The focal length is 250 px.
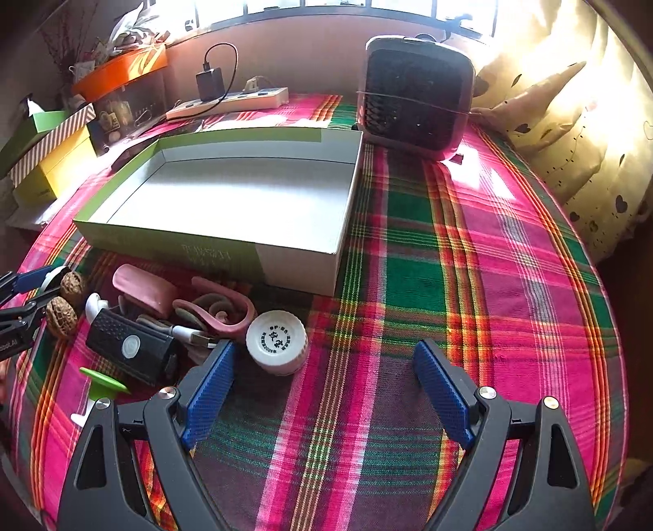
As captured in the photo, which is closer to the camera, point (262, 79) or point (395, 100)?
point (395, 100)

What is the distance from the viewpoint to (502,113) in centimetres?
30.1

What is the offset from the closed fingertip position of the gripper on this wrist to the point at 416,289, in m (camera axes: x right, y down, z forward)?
(0.053, -0.028, 0.010)

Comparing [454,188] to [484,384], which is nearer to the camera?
[484,384]

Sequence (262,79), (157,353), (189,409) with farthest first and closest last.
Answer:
(262,79) → (157,353) → (189,409)

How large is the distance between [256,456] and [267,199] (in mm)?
170

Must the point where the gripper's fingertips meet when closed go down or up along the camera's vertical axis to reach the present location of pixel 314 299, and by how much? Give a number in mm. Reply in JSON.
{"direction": "up", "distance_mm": 23}

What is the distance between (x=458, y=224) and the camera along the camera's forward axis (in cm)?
17.5

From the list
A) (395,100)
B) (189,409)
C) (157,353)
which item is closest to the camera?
(189,409)

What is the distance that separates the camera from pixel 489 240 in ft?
0.542

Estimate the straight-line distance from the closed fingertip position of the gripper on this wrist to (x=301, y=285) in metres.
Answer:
0.033

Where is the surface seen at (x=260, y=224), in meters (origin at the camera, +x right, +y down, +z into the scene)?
(-0.044, -0.035, 0.169)

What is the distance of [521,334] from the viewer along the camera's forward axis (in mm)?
118

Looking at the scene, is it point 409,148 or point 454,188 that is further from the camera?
point 409,148

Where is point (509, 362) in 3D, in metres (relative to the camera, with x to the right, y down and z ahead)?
(0.105, 0.050, 0.108)

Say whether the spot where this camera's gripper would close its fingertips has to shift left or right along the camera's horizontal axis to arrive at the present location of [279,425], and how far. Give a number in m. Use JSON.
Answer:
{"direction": "left", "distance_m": 0.021}

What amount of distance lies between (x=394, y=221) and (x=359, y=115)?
0.143 meters

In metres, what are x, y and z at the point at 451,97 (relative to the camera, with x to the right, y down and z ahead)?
(0.117, -0.163, 0.166)

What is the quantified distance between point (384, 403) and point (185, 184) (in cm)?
24.5

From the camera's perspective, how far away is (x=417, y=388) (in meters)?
0.106

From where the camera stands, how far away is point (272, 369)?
0.327 ft

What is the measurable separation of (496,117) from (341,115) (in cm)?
29.9

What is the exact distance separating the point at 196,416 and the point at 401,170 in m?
0.242

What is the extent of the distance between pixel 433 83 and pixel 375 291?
7.87 inches

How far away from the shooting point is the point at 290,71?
1.383 feet

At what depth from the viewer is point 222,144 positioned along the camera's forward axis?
0.220m

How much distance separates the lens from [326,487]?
0.260 feet
